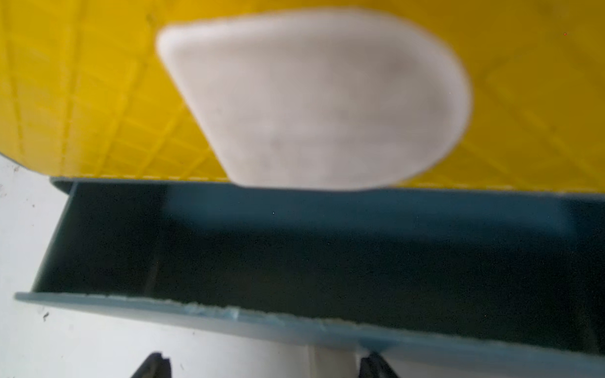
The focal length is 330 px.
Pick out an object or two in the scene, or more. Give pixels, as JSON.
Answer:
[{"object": "bottom teal plastic drawer", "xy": [292, 329]}]

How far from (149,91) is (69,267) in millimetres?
84

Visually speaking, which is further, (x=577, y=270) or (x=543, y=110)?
(x=577, y=270)

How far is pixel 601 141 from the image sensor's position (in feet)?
0.18

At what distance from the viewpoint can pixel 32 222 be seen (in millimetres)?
176

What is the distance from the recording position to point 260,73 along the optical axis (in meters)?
0.05

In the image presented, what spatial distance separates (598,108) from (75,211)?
0.13 metres

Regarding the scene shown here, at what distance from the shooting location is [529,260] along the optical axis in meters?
0.14

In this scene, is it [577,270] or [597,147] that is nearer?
[597,147]

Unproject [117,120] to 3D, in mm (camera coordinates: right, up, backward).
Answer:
(-35, 12, -58)

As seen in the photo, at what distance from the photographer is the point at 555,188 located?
6.7cm

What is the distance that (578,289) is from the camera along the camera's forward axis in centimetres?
13.2

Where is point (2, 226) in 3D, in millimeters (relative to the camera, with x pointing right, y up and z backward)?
(-182, -22, -176)

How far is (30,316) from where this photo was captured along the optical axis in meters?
0.15

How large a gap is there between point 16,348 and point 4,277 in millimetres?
39

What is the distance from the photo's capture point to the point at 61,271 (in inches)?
3.88
